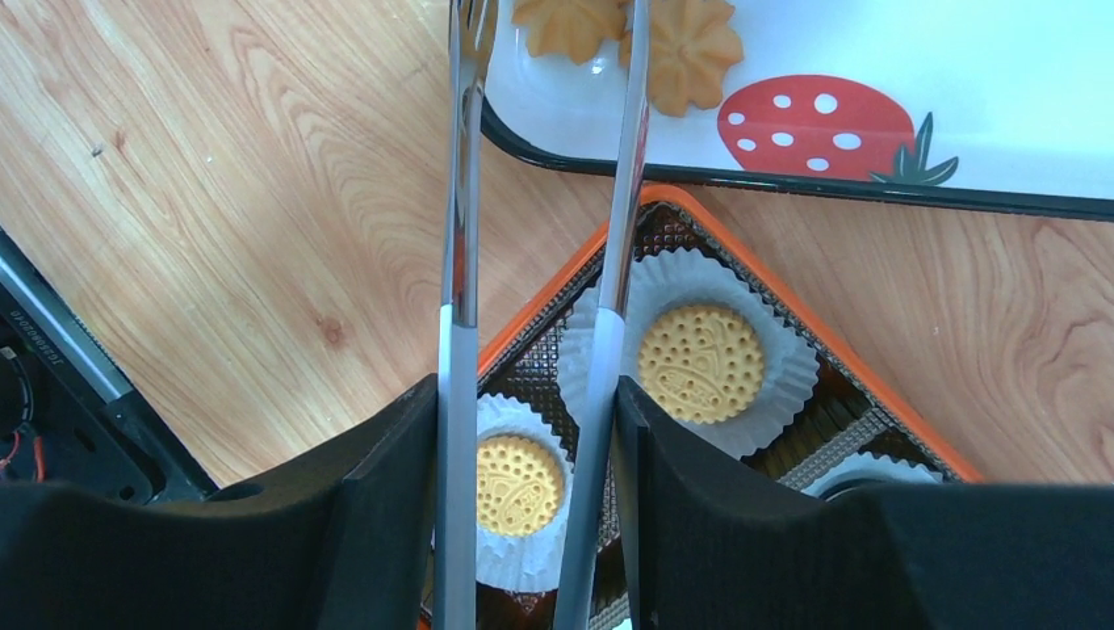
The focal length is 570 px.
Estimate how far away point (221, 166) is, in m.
0.25
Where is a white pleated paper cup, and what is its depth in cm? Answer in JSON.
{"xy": [678, 278], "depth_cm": 21.2}
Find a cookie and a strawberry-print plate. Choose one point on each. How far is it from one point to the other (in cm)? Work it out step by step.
Cookie: pixel (702, 361), depth ≈ 21.8 cm
Strawberry-print plate: pixel (934, 104), depth ≈ 19.3 cm
Difference across the image ≈ 11.7 cm
Depth difference = 21.8 − 19.3 = 2.5 cm
Total distance = √(difference across the image² + depth difference²) = √(11.7² + 2.5²) = 12.0 cm
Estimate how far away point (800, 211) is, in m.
0.21
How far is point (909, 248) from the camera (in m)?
0.21
